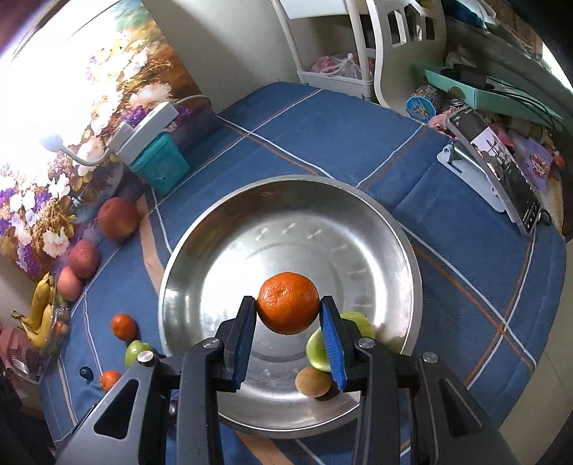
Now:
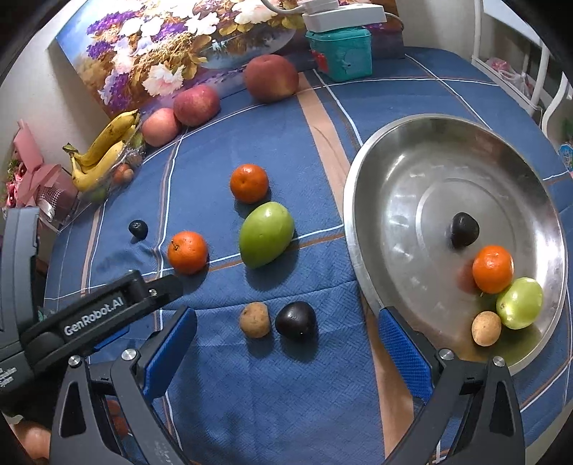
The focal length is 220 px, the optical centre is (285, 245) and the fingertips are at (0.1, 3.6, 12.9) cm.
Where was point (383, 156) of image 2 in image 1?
[181, 276]
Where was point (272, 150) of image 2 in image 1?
[131, 293]
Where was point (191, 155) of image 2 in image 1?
[95, 306]
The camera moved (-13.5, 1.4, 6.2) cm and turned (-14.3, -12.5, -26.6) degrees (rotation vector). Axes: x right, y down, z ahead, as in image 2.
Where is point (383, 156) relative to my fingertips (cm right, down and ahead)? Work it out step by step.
Same point in image 1: (181, 276)
Lens distortion: too large to triangulate
Depth ≈ 16.4 cm
Right of the camera ≈ 8.4 cm
Down from the camera ≈ -7.7 cm
From the fingertips = (right, down, depth) - fingertips = (8.4, -7.7, 16.4) - (0.1, 3.6, 12.9) = (8.3, -11.3, 3.5) cm
Between the fingers? no
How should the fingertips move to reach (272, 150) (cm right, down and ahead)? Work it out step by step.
Same point in image 1: (131, 293)
Lens distortion: too large to triangulate
Depth ≈ 22.2 cm
Right of the camera ≈ -1.4 cm
Down from the camera ≈ -10.4 cm
From the fingertips = (right, down, depth) - fingertips = (-1.4, -10.4, 22.2) - (0.1, 3.6, 12.9) = (-1.5, -14.0, 9.3) cm
Between the fingers? no
